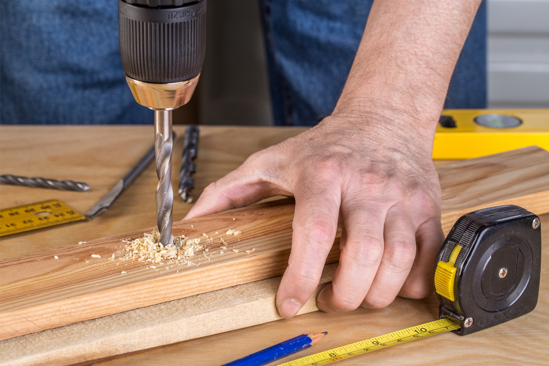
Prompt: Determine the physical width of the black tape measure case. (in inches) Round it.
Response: From the image, the width of the black tape measure case is estimated at 3 inches.

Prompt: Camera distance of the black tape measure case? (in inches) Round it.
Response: The z-distance from the camera to the black tape measure case is 15 inches.

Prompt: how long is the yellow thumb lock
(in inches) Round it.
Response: The true length of the yellow thumb lock, not its pixel size, is 1 inch.

